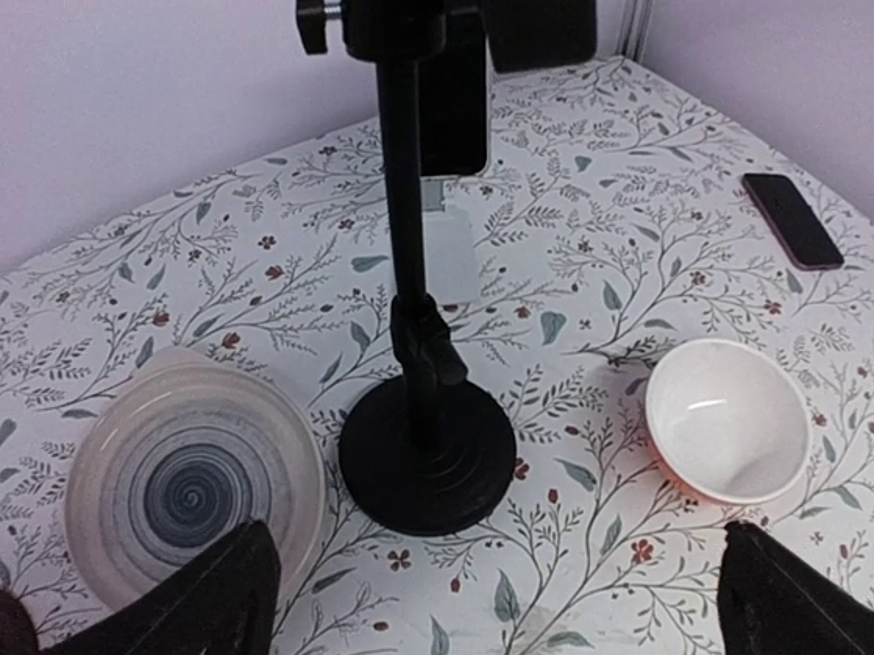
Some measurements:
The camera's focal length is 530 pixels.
Compared with panning left, does panning the camera right carry less or more chance of the patterned plate @ column 198, row 453 blocking the middle of the view?
less
After flipping this image so top swaps with bottom, is the patterned plate @ column 198, row 453 on the left or right?
left
